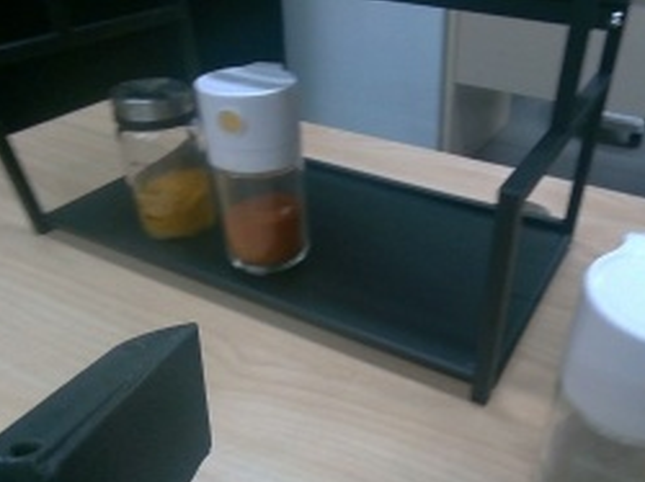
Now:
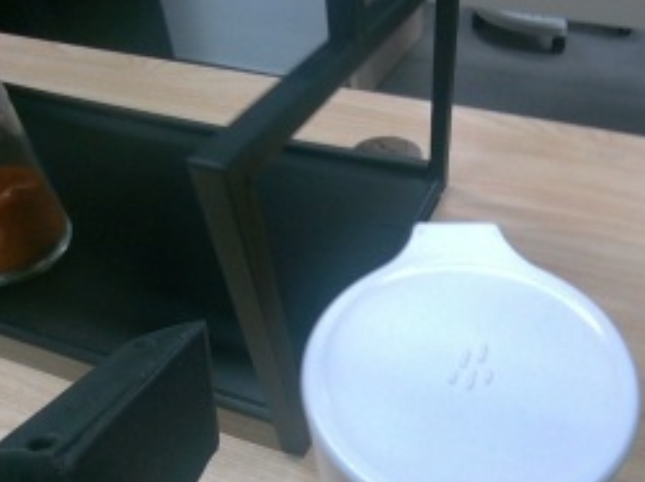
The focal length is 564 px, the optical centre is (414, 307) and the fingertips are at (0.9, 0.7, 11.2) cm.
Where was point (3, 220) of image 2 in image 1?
[279, 229]
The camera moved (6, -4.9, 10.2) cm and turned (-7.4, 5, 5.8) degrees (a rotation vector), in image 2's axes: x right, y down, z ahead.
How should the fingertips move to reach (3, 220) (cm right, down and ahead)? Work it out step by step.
In image 1: (279, 229)
Lens distortion: small
With the camera's turn undone = (279, 229) rotated by (7.4, -5, -5.8) degrees = (210, 168)
Shift in x = 210 - 3 = 207 px
Pixels from centre = 210 - 414 = -204 px
Depth = (focal length * move right - pixels from centre * move ahead) / shift = (564 * 6 - (-204) * 10.2) / 207 = (3384 - (-2080.8)) / 207 = 5464.8 / 207 = 26.4 cm
Right of the camera ~ -19.5 cm
Down from the camera ~ -4.1 cm
From the fingertips = (right, down, depth) - fingertips = (-19.5, -4.1, 26.4) - (0.9, 0.7, 11.2) = (-20.4, -4.8, 15.2) cm
Between the fingers? no
